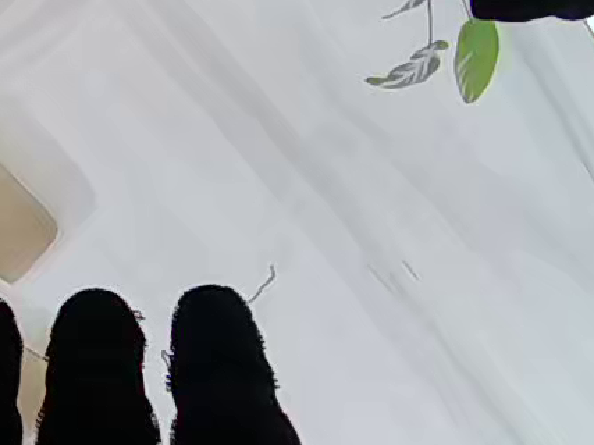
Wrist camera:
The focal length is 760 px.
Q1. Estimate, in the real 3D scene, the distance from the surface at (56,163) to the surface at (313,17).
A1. about 37.6 cm

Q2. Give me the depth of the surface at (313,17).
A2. about 84.9 cm

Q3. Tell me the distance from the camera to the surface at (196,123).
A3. about 70.1 cm

